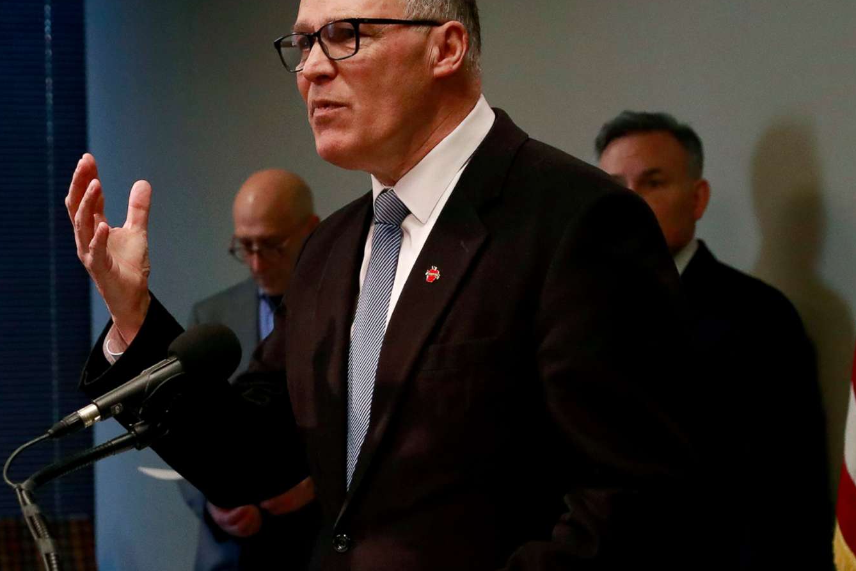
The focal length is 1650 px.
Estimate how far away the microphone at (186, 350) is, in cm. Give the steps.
Opposite edges: (47, 431), (239, 362)
True size across the line of sight ≈ 19.4 cm
Apparent size = √((239 − 47)² + (431 − 362)²) = 204 px
Distance from the camera = focal length × true size / apparent size = 1650 × 19.4 / 204 = 156.9 cm
